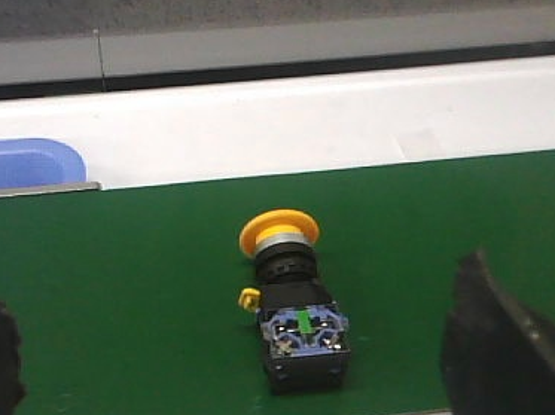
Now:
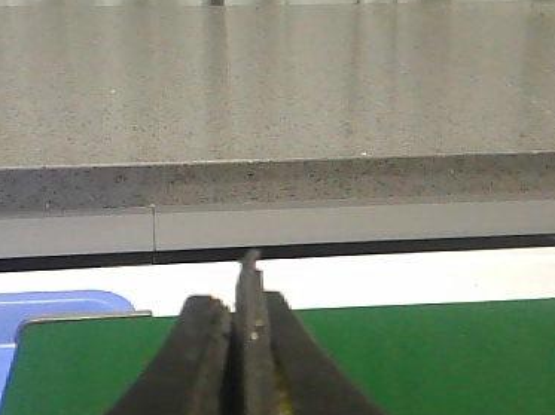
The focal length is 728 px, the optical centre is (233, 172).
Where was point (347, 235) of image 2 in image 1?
[315, 54]
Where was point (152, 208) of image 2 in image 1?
[95, 34]
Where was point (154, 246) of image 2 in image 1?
[101, 72]
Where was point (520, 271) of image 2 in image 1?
[498, 90]
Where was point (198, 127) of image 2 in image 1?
out of view
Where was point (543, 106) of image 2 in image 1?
out of view
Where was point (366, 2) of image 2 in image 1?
out of view
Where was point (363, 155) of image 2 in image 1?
out of view
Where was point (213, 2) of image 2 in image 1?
out of view
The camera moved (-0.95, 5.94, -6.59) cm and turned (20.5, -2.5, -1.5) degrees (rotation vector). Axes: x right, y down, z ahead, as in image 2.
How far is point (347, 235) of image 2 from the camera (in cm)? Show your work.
Match in image 1: (315, 54)
Lens distortion: small
With the camera's turn undone = (315, 54) rotated by (-20.5, 2.5, 1.5) degrees = (348, 320)
Shift in y = 320 - 235 = 85 px
Pixels from centre = 320 - 172 = 148 px
Depth = (focal length * move down - pixels from centre * move ahead) / shift = (728 * 5.94 - 148 * (-6.59)) / 85 = (4324.32 - (-975.32)) / 85 = 5299.64 / 85 = 62.3 cm
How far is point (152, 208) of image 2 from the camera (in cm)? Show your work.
Match in image 1: (95, 34)
Lens distortion: small
With the camera's turn undone = (95, 34) rotated by (-20.5, 2.5, 1.5) degrees = (129, 294)
Shift in y = 294 - 208 = 86 px
Pixels from centre = 294 - 172 = 122 px
Depth = (focal length * move down - pixels from centre * move ahead) / shift = (728 * 5.94 - 122 * (-6.59)) / 86 = (4324.32 - (-803.98)) / 86 = 5128.3 / 86 = 59.6 cm
